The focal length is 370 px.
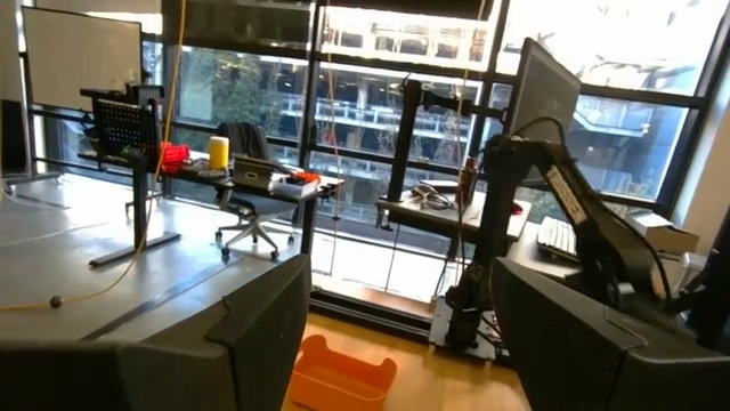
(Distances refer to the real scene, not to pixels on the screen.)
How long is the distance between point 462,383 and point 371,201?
9.951 ft

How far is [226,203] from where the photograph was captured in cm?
310.7

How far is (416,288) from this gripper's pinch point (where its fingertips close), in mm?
2785

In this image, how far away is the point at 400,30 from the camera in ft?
10.855

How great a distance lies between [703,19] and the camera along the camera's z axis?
278.7 cm

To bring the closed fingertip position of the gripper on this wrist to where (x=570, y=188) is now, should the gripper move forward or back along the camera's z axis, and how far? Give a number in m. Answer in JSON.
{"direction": "forward", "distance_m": 0.417}

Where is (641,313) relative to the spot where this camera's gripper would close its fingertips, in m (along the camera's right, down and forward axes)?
(0.307, 0.102, 0.314)

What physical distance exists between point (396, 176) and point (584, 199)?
784 mm

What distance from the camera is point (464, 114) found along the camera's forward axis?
120.0 cm

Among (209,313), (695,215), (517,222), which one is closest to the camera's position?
(209,313)

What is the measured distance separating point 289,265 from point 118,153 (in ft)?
8.537

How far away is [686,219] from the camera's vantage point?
9.046 ft

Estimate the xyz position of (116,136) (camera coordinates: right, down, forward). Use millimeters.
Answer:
(-1494, -431, 2169)

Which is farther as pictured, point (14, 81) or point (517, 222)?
point (14, 81)

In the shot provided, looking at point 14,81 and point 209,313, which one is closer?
point 209,313

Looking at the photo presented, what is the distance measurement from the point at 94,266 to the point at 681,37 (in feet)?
15.311

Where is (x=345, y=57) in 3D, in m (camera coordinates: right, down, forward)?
(-0.220, -1.425, 3.463)

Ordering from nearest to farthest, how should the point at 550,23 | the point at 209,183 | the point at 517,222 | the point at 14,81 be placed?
the point at 517,222, the point at 209,183, the point at 550,23, the point at 14,81

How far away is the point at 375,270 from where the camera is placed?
3.017 meters

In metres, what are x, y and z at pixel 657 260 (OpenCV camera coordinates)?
(0.369, 0.066, 0.466)

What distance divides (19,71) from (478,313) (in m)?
4.749

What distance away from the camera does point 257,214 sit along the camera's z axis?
10.247 ft

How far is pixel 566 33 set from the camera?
9.952ft

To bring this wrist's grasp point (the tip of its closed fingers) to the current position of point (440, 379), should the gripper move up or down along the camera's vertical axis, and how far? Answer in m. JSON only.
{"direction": "down", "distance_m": 0.277}

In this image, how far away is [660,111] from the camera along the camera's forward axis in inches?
117.78

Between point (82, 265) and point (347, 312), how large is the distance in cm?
258.7

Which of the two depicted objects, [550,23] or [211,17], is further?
[211,17]
